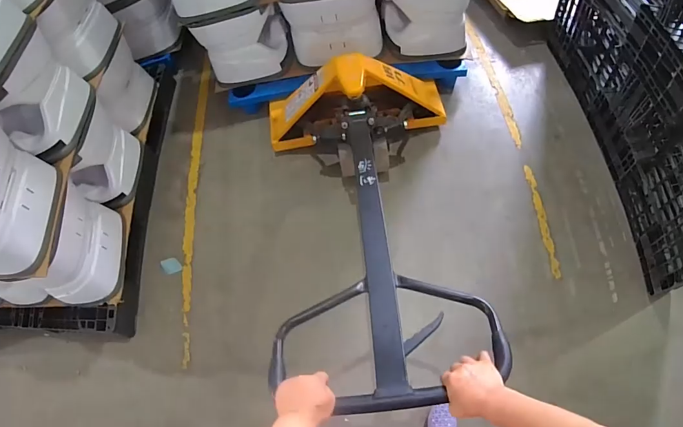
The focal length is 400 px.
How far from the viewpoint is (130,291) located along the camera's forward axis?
1.338 m

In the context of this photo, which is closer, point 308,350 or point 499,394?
point 499,394

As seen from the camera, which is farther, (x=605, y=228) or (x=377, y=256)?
(x=605, y=228)

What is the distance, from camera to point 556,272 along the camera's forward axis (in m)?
1.263

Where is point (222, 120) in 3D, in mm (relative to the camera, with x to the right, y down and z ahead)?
(-520, -420, 1680)

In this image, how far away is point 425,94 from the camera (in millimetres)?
1413

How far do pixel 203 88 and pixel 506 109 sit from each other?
54.98 inches

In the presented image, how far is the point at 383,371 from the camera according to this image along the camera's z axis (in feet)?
1.918

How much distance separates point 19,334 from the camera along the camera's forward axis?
1.268 metres

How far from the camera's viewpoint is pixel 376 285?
697mm

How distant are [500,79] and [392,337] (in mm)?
1475

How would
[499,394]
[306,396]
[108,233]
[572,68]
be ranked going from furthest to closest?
[572,68] > [108,233] > [306,396] > [499,394]

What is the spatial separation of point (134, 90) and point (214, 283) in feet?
2.931

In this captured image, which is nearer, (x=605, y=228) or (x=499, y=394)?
(x=499, y=394)

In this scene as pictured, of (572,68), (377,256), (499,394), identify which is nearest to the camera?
(499,394)

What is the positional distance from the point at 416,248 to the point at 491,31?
4.074 feet

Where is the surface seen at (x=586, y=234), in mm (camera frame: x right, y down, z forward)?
(938, 59, 1311)

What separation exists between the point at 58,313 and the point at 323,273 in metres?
1.158

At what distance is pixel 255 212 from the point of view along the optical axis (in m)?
1.479

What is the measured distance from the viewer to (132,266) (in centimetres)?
137.1

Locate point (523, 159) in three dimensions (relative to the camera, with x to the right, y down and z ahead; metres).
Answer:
(0.731, -0.231, 1.477)

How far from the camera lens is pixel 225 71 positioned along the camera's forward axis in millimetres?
1472

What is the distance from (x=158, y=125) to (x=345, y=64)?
3.218 ft
